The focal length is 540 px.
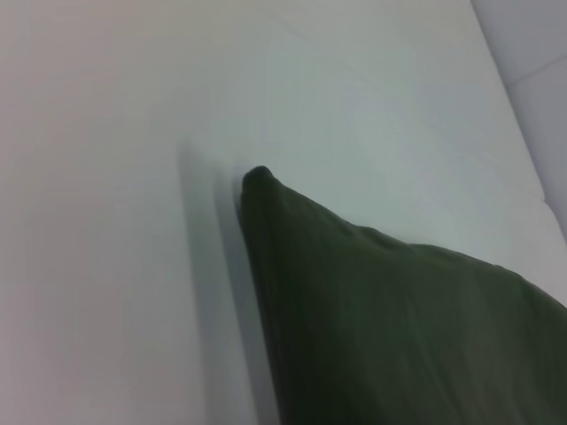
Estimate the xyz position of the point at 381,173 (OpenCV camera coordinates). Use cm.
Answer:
(7.0, -2.9, 36.6)

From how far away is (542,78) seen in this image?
78.6 centimetres

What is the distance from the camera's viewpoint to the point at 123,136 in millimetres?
204

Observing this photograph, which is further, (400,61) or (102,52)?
(400,61)

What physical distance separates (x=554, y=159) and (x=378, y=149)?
0.49 m

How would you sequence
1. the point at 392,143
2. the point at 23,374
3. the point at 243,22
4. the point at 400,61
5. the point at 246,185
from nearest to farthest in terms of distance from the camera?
1. the point at 23,374
2. the point at 246,185
3. the point at 243,22
4. the point at 392,143
5. the point at 400,61

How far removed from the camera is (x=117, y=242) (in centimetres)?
18.4

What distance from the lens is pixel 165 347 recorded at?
182 millimetres

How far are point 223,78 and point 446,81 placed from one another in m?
0.39

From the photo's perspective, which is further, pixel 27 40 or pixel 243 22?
pixel 243 22

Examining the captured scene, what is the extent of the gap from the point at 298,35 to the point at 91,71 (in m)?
0.18

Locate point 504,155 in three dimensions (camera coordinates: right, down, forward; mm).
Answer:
(274, -73, 657)

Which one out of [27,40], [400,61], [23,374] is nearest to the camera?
[23,374]

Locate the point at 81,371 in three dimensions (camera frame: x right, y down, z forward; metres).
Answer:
(-0.056, 0.045, 0.157)

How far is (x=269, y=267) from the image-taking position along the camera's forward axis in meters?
0.23

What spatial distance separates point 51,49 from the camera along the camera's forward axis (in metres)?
0.19

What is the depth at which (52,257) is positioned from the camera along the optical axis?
164 millimetres

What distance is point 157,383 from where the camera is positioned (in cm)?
17.4

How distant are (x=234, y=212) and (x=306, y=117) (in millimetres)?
107

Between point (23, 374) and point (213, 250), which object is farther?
point (213, 250)

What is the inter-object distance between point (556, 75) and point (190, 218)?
734mm

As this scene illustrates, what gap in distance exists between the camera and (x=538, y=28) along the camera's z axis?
80.1 cm

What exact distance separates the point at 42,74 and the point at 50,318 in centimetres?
8.5
